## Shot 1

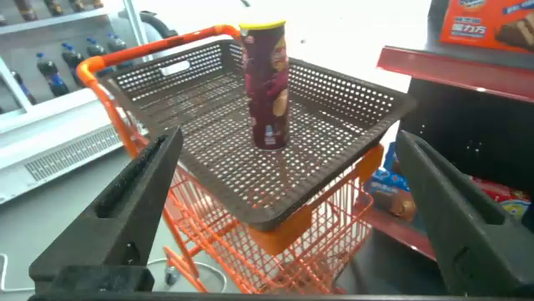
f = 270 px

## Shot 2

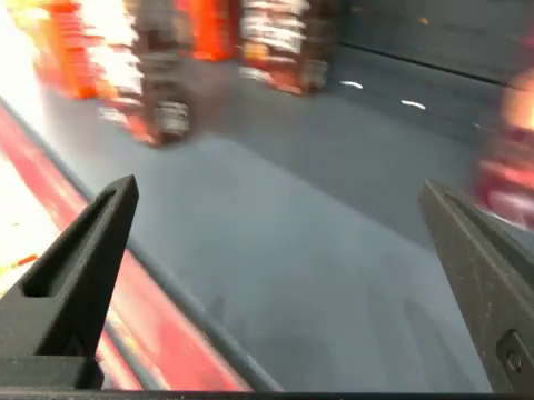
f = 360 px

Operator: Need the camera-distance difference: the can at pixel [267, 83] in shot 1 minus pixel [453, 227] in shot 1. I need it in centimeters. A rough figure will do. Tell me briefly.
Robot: About 29 centimetres further away.
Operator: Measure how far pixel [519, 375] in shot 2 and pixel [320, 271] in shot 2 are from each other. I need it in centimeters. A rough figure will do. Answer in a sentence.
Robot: That's roughly 14 centimetres.
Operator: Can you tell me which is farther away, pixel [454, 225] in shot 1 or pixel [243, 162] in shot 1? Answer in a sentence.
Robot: Pixel [243, 162] in shot 1 is farther.
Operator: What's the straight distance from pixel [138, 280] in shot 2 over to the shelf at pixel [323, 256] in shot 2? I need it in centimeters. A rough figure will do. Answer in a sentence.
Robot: I'd say 11 centimetres.
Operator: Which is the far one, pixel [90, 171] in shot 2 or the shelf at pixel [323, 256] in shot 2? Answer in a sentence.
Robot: My answer is pixel [90, 171] in shot 2.
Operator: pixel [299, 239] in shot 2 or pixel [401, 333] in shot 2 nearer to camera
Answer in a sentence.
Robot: Pixel [401, 333] in shot 2 is closer.
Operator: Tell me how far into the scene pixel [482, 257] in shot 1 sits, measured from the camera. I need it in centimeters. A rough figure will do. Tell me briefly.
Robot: Somewhere near 7 centimetres.
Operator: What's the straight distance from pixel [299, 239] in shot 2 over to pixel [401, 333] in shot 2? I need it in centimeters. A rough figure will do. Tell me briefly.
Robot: Roughly 8 centimetres in a straight line.
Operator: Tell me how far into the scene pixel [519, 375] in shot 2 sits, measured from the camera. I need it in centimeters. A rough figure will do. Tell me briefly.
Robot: Around 8 centimetres.
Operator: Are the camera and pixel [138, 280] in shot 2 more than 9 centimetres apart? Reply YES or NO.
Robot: YES.
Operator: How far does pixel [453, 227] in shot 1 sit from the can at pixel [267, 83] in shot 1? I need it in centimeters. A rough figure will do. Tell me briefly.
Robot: About 32 centimetres, straight-line.
